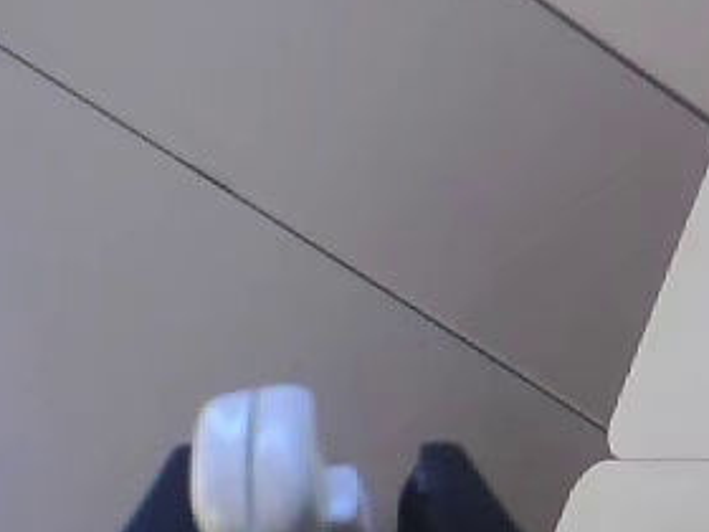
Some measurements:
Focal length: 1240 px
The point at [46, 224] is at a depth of 4 ft.
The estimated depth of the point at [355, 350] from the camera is 4 ft.
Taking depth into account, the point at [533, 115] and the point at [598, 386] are 1 ft apart.
